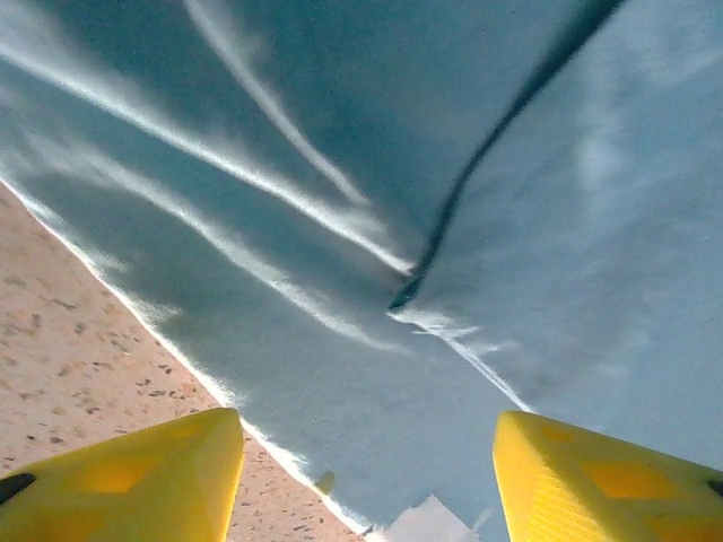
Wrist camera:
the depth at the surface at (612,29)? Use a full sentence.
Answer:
Along the camera's viewing axis, the surface at (612,29) is 91 millimeters out.
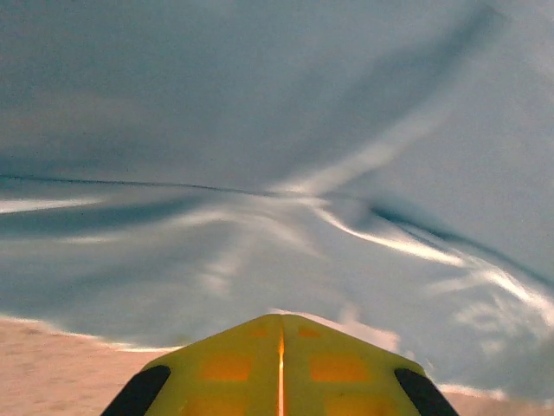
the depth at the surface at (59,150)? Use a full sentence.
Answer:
Along the camera's viewing axis, the surface at (59,150) is 119 millimeters out.
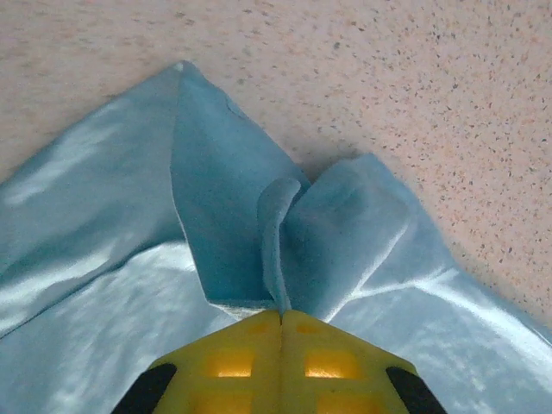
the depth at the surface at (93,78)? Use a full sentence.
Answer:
Along the camera's viewing axis, the surface at (93,78) is 196 millimeters out.
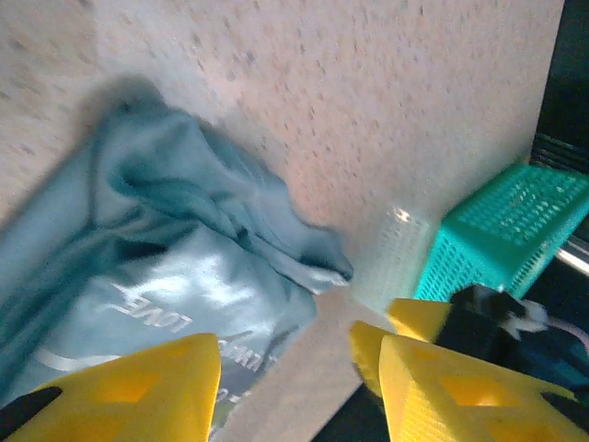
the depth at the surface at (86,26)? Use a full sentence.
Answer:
Along the camera's viewing axis, the surface at (86,26) is 115 millimeters out.
